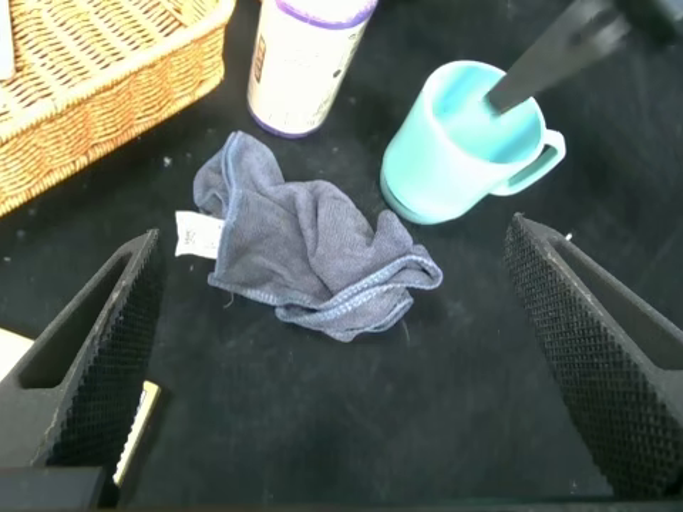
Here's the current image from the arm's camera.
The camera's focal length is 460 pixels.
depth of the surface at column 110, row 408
approx. 2.9 in
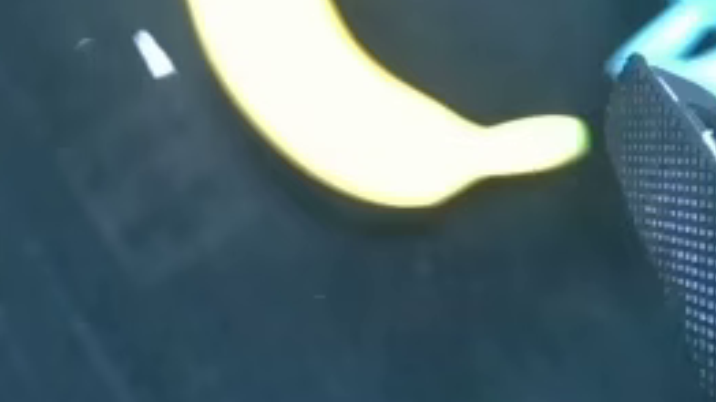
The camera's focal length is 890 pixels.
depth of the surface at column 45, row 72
approx. 10.0 in
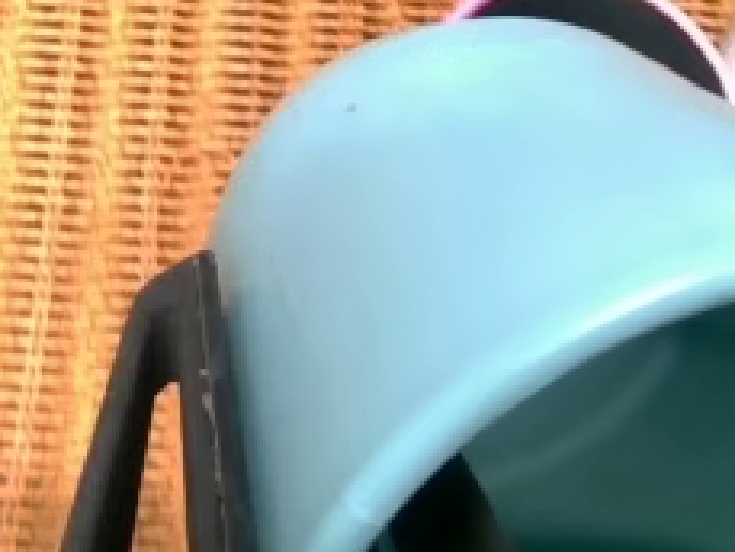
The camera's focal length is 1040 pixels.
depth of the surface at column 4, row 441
approx. 10.6 in
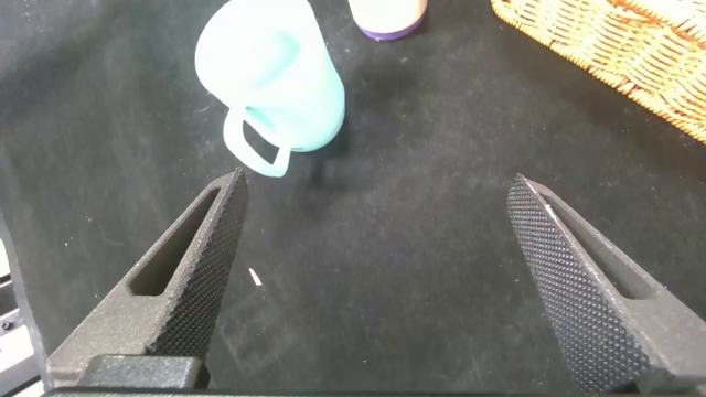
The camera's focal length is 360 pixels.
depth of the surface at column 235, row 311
approx. 10.5 in
